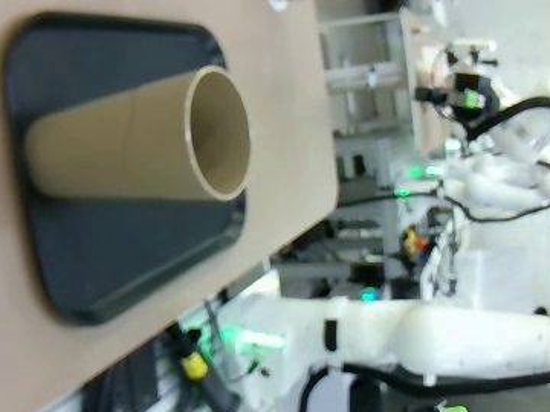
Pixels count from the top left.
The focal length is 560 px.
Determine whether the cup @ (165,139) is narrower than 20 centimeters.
yep
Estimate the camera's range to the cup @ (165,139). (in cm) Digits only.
32.4
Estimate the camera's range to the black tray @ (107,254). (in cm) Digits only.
48.6
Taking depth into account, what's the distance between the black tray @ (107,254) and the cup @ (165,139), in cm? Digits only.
19.3
